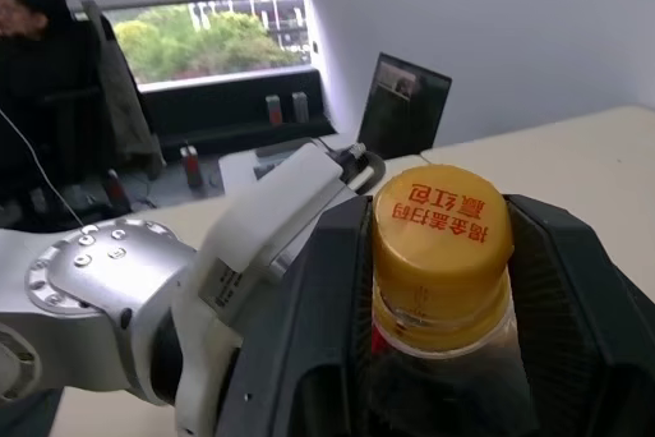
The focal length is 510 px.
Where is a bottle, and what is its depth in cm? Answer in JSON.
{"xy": [464, 322], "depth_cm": 9.4}
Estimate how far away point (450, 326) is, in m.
0.094
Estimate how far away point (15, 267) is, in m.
0.193
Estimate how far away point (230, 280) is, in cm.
12.1
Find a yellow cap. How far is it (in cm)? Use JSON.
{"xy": [441, 234], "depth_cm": 8.8}
